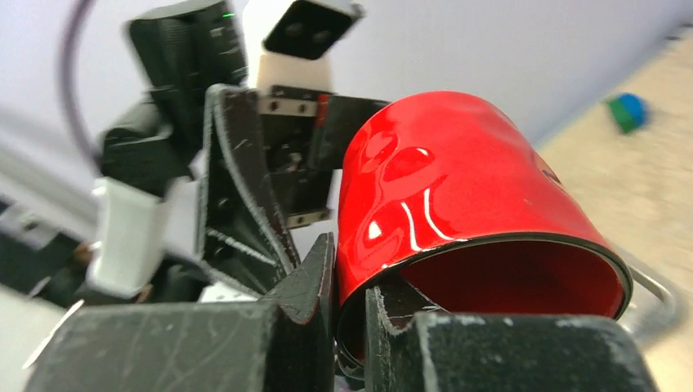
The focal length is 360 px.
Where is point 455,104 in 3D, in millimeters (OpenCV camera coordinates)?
(40, -38, 137)

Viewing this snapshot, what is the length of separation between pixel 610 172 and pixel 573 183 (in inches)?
2.04

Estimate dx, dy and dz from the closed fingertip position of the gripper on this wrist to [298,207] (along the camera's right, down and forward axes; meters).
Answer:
(-0.036, -0.021, 0.102)

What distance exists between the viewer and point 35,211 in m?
0.632

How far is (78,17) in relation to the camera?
0.518 meters

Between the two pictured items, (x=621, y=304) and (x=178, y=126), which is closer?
(x=621, y=304)

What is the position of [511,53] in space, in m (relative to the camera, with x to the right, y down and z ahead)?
(0.283, -0.263, 0.628)

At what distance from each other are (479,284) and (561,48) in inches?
26.02

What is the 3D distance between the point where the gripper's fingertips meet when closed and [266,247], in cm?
5.1

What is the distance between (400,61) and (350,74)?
90 mm

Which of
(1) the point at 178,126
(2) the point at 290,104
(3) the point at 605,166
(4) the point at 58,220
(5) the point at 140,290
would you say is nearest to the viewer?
(2) the point at 290,104

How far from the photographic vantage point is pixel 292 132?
0.225 meters

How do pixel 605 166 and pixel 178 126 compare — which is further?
pixel 605 166

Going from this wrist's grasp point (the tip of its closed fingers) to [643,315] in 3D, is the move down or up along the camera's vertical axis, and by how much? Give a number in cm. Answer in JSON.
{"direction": "down", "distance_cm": 10.3}

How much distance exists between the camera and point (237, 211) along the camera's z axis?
19.3 centimetres

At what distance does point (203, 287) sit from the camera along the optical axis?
1.544 feet

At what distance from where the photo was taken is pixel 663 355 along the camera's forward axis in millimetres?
365

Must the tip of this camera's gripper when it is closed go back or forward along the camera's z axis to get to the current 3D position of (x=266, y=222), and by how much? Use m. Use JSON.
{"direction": "forward", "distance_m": 0.024}

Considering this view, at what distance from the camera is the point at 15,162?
23.38 inches

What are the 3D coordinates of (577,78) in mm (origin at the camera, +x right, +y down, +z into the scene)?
(427, -233, 668)

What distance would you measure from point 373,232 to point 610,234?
50.5 centimetres

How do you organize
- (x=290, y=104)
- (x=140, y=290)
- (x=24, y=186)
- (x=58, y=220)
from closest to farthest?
(x=290, y=104) < (x=140, y=290) < (x=24, y=186) < (x=58, y=220)

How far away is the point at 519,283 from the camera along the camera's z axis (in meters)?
0.143

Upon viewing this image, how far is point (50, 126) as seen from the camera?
58.6 centimetres

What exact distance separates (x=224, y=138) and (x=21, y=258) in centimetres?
107.3

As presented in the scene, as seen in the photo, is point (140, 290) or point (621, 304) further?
point (140, 290)

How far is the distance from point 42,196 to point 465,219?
0.780 m
